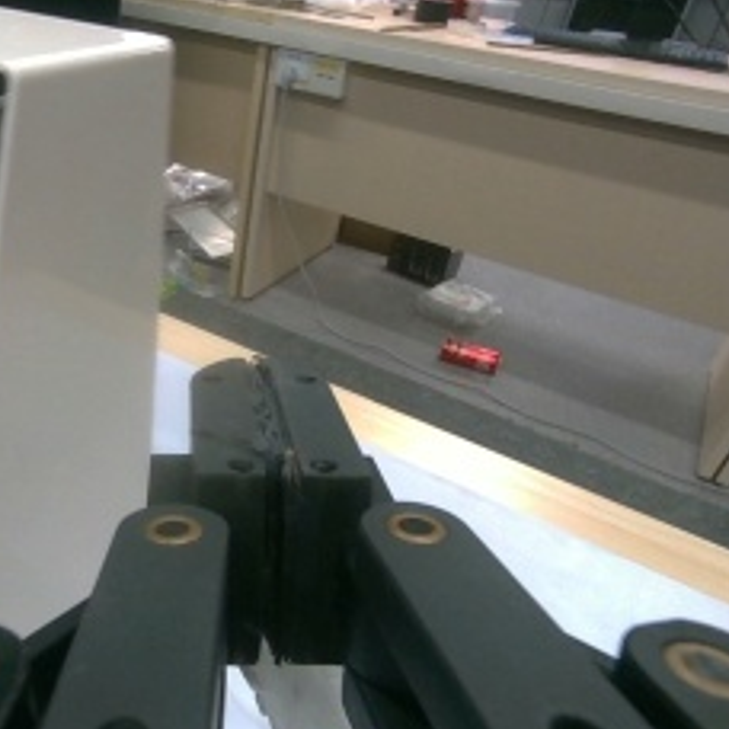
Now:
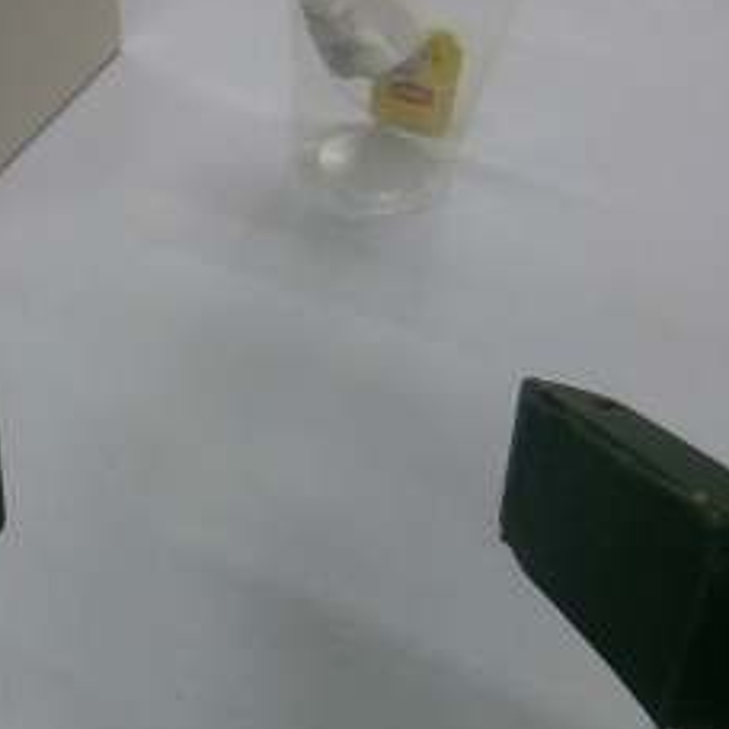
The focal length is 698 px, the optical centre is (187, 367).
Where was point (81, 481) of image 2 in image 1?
out of view
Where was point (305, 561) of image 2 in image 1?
out of view
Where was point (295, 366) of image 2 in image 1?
out of view
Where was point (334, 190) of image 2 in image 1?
out of view
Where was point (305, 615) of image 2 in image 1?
out of view
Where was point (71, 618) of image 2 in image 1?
out of view
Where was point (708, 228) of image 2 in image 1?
out of view
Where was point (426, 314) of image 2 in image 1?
out of view
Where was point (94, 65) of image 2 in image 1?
hidden
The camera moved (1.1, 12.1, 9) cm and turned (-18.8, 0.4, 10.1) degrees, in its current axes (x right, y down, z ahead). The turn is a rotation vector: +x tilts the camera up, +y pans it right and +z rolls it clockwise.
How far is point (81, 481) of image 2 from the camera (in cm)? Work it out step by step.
Same point in image 1: out of view, so can't triangulate
Estimated depth ≈ 15.9 cm
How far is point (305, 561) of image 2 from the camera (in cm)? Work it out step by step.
Same point in image 1: out of view, so can't triangulate
Estimated depth ≈ 14.6 cm
